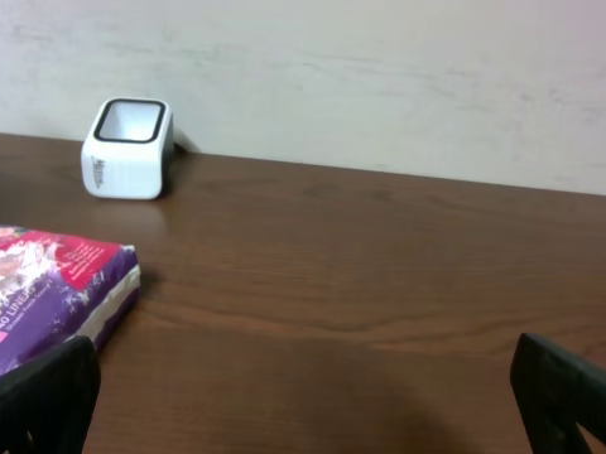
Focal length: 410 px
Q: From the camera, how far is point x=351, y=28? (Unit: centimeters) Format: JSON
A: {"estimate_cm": 51}
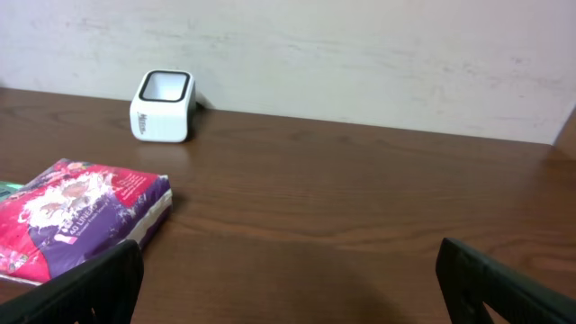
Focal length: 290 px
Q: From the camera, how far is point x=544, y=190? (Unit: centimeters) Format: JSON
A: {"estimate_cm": 44}
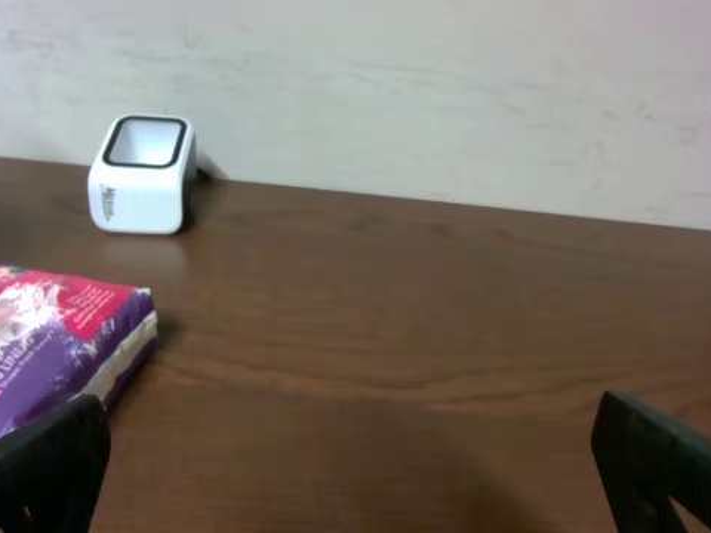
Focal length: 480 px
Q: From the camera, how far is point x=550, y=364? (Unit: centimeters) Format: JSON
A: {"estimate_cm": 36}
